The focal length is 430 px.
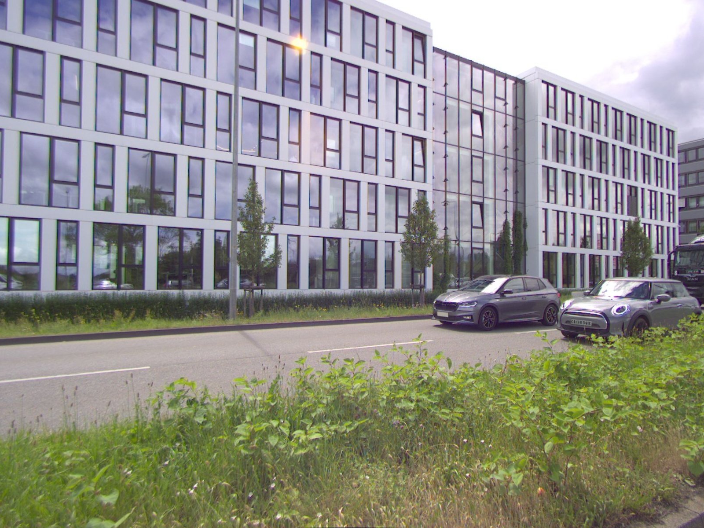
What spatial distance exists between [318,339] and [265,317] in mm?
3023

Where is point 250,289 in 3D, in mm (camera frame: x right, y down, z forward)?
(-4525, 1079, 19298)

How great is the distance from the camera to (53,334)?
355 inches

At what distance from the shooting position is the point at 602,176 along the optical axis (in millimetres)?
41537

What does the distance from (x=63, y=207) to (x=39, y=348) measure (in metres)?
13.9

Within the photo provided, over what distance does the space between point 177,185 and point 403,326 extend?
15.3 m

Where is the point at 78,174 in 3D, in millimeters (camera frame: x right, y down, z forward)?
(-12216, -3836, 19495)

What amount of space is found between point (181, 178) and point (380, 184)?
1218 cm

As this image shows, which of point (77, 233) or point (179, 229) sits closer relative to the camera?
point (77, 233)

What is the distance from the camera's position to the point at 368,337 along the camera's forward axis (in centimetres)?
955

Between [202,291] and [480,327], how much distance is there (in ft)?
48.7

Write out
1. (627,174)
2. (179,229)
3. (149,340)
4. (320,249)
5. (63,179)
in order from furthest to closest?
(627,174), (320,249), (179,229), (63,179), (149,340)

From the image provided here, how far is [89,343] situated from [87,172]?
1432 cm

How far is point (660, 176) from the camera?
157 feet

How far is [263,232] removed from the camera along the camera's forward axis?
19.3 metres

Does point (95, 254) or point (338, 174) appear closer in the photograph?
point (95, 254)

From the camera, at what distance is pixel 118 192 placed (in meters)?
20.3

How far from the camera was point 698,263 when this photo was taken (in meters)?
19.4

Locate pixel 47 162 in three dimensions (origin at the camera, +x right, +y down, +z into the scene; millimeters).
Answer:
(-13297, -4270, 19044)

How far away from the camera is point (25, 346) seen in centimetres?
791

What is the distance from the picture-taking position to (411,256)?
2354 centimetres

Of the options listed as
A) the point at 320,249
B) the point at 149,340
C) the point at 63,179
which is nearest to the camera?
the point at 149,340

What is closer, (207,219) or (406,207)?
(207,219)
